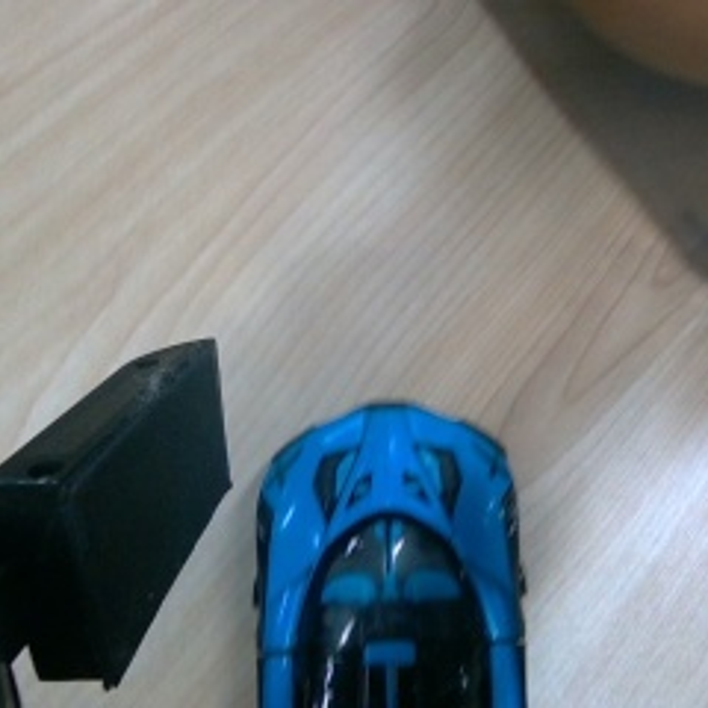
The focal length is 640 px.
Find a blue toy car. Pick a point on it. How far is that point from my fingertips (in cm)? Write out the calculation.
Where the fingertips would meet: at (485, 397), depth: about 11.4 cm
Blue toy car: at (390, 588), depth: about 15.2 cm
Forward = object depth - fingertip depth = 15.2 - 11.4 = 3.8 cm
Right of the fingertips: about -1.9 cm
Down from the fingertips: about 4.8 cm
Distance = sqrt(forward^2 + right^2 + down^2) = sqrt(3.8^2 + (-1.9)^2 + 4.8^2) = 6.4 cm
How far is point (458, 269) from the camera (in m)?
0.21
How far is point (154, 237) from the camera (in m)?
0.21
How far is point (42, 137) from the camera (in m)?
0.22
